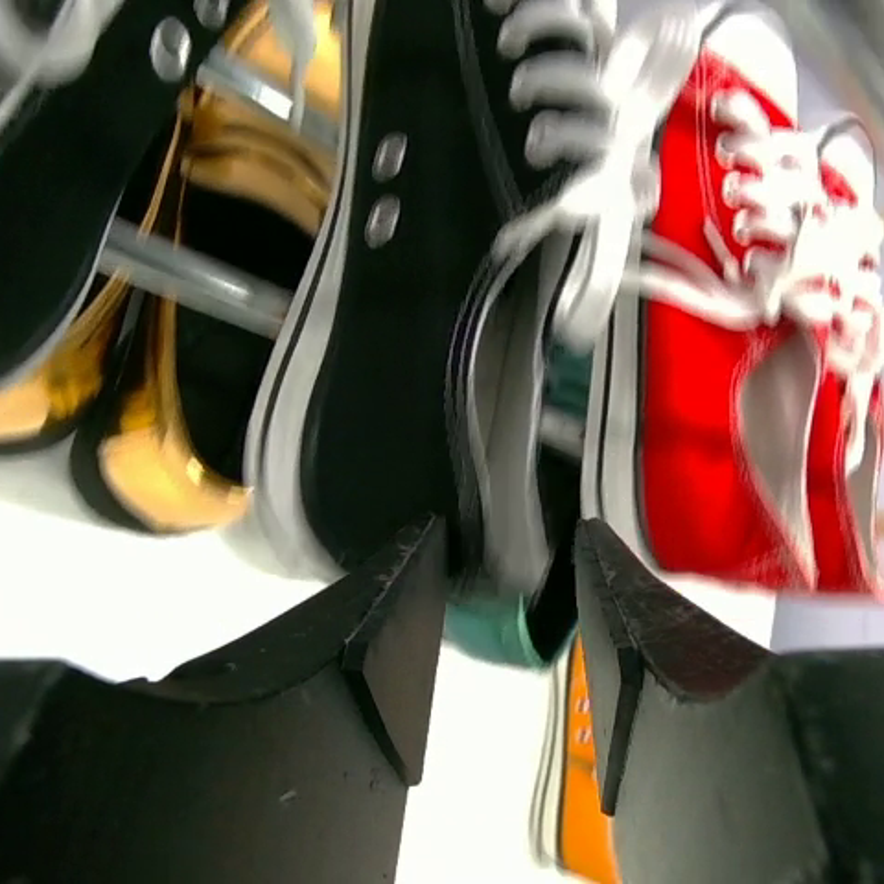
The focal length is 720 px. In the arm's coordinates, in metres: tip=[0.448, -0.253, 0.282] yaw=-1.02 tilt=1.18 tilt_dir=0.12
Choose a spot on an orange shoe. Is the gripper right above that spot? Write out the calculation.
Orange shoe: at (568, 824)
Spot straight below the gripper: (511, 530)
Offset right in the image ≈ 0.268 m
Offset up in the image ≈ -0.196 m
Image right, in the arm's axes = (cos(yaw), sin(yaw)) = (cos(-1.02), sin(-1.02)) = (0.523, -0.852)
Image up, in the arm's axes = (-sin(yaw), cos(yaw)) = (0.852, 0.523)
Move = offset right * image right + offset up * image up = 0.268 * (0.523, -0.852) + (-0.196) * (0.852, 0.523) = (-0.027, -0.331) m
Goal = tip + move = (0.448, -0.253) + (-0.027, -0.331) = (0.421, -0.584) m
Distance to move = sqrt((-0.027)^2 + (-0.331)^2) = 0.332 m
Lined up (within 0.02 m)? 0.332 >= 0.02, so no
